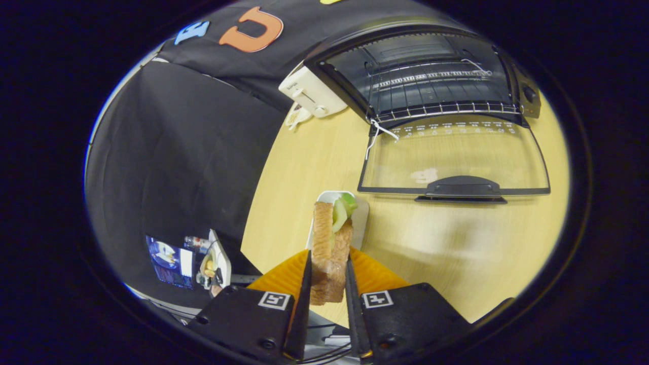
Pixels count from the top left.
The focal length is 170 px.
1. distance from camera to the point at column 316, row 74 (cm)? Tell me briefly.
It's 17.5 cm away.
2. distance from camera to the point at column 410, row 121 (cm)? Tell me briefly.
It's 24.1 cm away.
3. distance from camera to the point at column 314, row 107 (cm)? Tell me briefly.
It's 37.3 cm away.
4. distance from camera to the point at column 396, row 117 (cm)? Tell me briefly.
It's 23.7 cm away.
